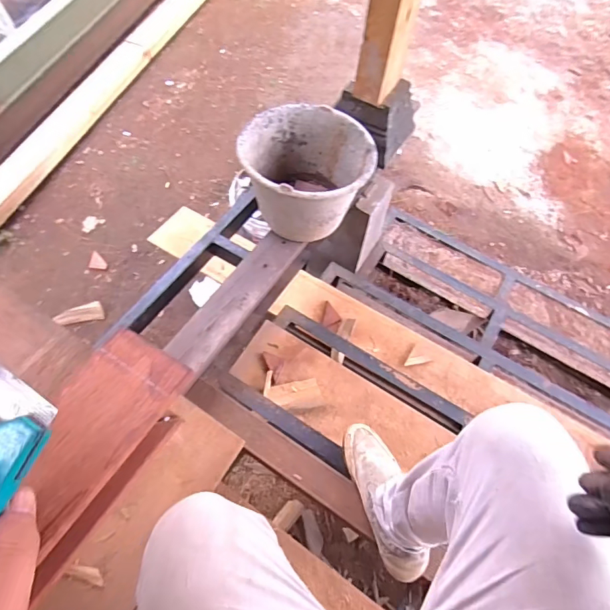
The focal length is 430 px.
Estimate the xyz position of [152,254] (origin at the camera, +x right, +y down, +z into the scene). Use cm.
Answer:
(-62.2, -20.5, 176.9)

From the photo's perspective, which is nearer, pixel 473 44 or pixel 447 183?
pixel 447 183

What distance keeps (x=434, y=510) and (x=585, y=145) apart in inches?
86.47

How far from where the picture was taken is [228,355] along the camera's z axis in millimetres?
1099

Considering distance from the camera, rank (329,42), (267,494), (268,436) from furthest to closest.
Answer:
(329,42), (267,494), (268,436)

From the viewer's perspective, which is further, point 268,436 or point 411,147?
point 411,147

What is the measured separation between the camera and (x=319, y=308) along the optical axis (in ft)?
4.41

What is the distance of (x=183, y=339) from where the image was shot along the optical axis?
883 mm

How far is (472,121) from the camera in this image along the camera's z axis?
7.011 feet

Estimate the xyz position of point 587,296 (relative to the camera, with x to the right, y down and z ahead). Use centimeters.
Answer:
(116.3, -3.4, 178.5)

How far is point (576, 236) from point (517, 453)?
185.5cm

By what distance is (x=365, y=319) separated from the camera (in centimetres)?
133.9

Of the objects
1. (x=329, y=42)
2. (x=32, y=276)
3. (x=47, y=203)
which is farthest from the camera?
(x=329, y=42)

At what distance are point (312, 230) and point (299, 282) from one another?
410 mm

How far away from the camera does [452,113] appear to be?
216.1 cm

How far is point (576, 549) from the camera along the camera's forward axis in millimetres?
372

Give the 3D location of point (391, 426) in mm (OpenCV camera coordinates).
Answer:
(212, 297, 1063)

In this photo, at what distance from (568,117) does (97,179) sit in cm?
225.7

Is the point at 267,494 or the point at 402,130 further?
the point at 267,494

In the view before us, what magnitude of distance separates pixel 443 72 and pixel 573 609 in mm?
2458

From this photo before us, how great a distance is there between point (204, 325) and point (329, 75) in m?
1.86

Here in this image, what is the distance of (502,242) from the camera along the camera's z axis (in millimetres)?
1875

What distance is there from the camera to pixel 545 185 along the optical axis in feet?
6.59
